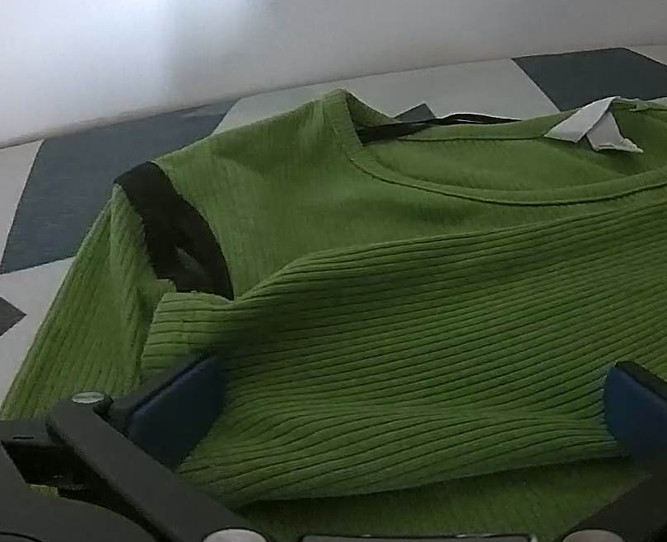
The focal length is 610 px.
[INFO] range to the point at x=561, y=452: 5 in
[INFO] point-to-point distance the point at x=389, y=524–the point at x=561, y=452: 2 in
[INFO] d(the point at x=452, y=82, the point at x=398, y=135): 3 in
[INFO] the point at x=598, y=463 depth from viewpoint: 5 in
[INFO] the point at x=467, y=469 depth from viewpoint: 5 in
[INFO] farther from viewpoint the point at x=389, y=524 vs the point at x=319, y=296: the point at x=319, y=296
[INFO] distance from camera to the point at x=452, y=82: 12 in
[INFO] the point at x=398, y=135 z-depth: 10 in
